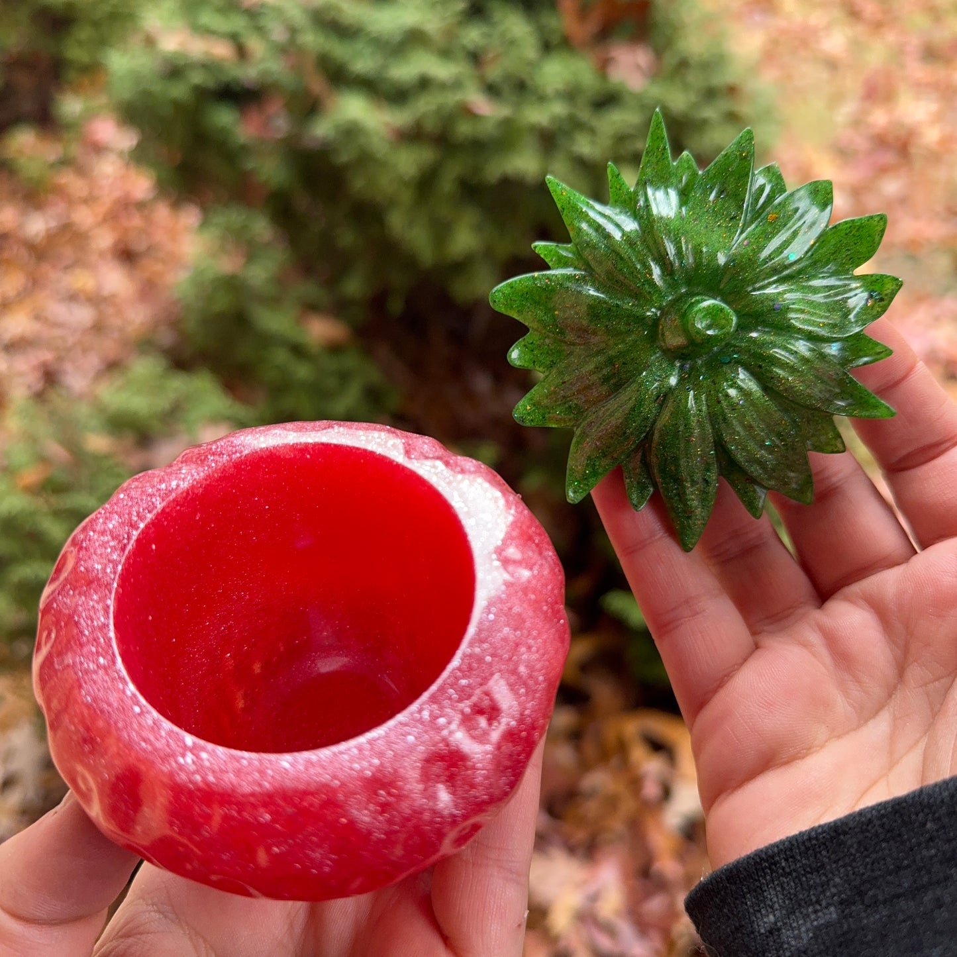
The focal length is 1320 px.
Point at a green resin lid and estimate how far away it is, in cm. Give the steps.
Position in the image: (701, 330)
Opposite edges: (520, 422), (881, 215)
Apparent size = sqrt((881 - 520)**2 + (422 - 215)**2) = 416 px
True size ~ 7.4 cm
Distance from the camera = focal length * true size / apparent size = 1320 * 7.4 / 416 = 23.5 cm
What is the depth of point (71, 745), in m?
0.204
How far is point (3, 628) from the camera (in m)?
0.328
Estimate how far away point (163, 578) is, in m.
0.228
